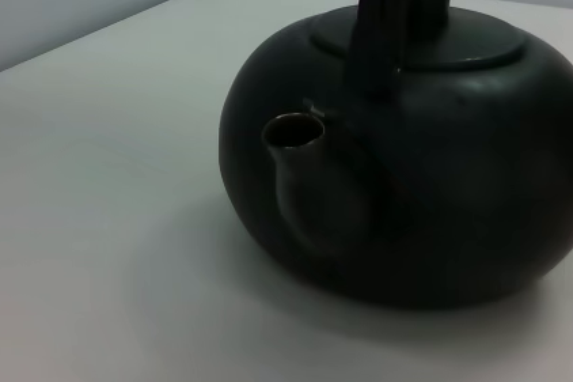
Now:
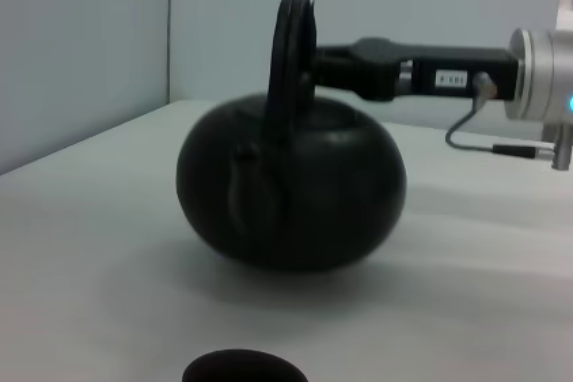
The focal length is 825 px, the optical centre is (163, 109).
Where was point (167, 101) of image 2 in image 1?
out of view
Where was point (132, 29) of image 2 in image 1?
out of view
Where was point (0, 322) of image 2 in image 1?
out of view
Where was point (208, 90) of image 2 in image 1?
out of view
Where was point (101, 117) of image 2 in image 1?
out of view
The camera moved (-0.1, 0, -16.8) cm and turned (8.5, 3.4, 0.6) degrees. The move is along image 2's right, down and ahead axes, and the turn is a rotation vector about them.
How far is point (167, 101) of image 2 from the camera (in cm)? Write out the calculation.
In image 1: out of view, so can't triangulate
Estimated depth ≈ 96.4 cm
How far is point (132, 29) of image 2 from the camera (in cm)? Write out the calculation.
In image 1: out of view, so can't triangulate
Estimated depth ≈ 86.7 cm
